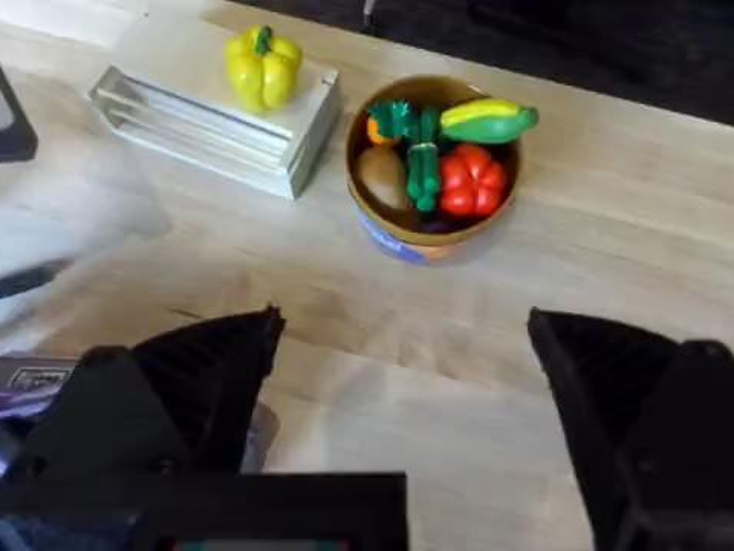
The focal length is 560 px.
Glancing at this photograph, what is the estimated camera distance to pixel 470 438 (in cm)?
46.0

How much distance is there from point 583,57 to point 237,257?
137.2cm

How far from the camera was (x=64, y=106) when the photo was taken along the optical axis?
1.764 feet

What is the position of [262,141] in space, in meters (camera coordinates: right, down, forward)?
(-0.090, -0.116, 0.489)

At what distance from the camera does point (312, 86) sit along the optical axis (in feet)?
1.60

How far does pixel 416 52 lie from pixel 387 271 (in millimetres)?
233

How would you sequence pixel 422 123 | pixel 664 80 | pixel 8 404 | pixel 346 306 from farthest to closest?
pixel 664 80, pixel 346 306, pixel 422 123, pixel 8 404

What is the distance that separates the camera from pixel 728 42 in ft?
5.05

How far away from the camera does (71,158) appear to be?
1.715ft

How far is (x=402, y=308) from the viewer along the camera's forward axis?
0.49 metres

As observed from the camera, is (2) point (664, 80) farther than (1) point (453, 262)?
Yes

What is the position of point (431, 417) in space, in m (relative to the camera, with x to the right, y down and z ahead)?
(0.054, 0.118, 0.465)

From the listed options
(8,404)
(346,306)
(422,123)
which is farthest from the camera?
(346,306)

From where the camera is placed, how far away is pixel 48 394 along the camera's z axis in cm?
38.8

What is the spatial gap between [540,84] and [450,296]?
0.24 meters

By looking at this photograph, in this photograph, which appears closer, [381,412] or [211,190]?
[381,412]

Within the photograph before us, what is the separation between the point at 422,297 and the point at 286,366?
13.1cm

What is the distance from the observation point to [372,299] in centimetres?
49.2

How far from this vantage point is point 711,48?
153.3 cm

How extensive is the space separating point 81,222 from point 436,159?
12.50 inches

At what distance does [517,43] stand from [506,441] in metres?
1.35

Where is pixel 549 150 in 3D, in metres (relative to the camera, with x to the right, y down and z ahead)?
(0.178, -0.122, 0.534)
